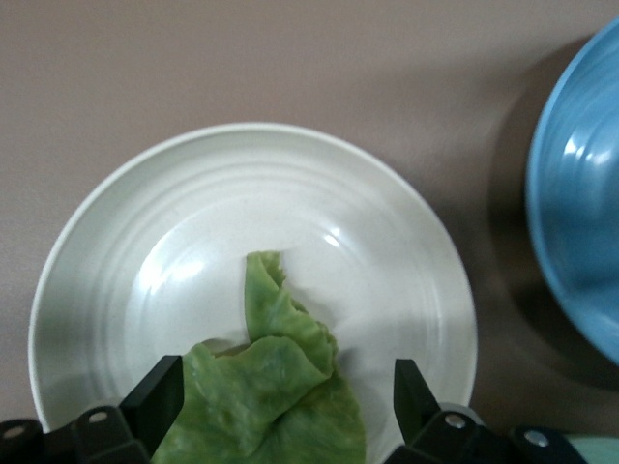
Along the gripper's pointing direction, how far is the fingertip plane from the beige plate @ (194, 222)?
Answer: 2.2 cm or so.
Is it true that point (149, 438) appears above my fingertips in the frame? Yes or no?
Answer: No.
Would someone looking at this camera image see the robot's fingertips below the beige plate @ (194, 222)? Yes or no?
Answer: Yes.
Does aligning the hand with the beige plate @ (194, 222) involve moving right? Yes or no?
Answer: no
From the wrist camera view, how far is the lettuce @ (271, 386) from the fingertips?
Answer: 0.9 cm.
